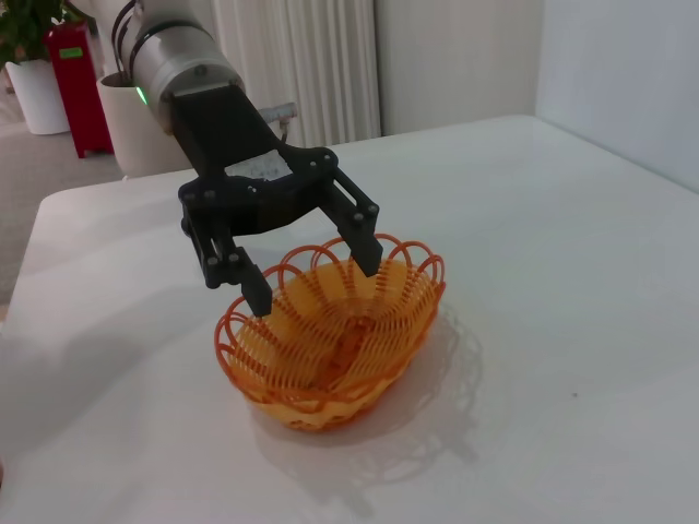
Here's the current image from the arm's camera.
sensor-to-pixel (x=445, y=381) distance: 0.40 meters
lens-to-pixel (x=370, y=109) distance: 1.94 meters
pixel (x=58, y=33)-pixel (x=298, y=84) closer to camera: pixel (x=298, y=84)
